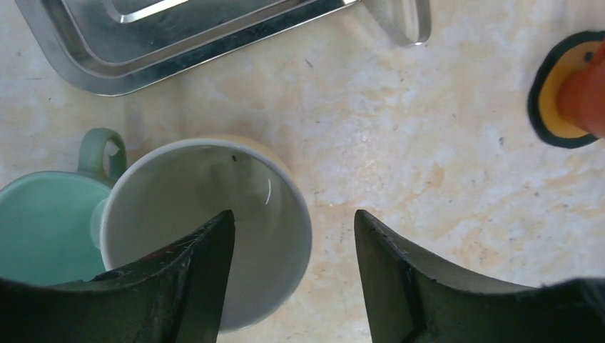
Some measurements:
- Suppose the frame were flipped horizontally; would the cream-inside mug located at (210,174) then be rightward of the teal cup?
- no
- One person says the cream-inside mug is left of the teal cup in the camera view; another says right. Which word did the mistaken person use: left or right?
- left
